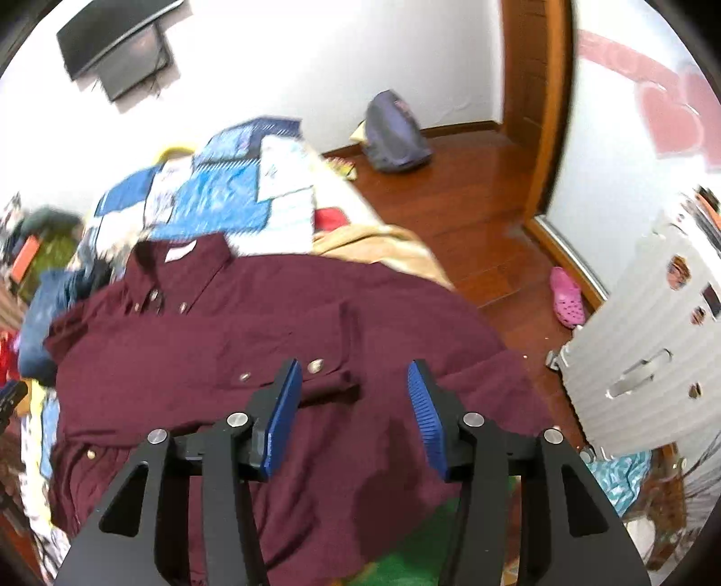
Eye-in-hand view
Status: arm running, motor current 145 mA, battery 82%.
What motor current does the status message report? 145 mA
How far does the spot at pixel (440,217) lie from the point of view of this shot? 111.6 cm
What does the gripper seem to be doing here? It seems to be handling or folding a shirt that is laid out in front of it.
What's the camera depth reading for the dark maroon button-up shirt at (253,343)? 28.5 cm
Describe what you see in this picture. A black two-jawed gripper with blue pads is over a dark maroon shirt, with patterned blue and white fabric, a grey bag, a pink clog and a doorway in the room beyond.
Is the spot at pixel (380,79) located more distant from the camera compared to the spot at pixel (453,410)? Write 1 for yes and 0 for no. 1
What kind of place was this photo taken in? It is a cluttered room in a home, with white walls and a reddish-brown floor.
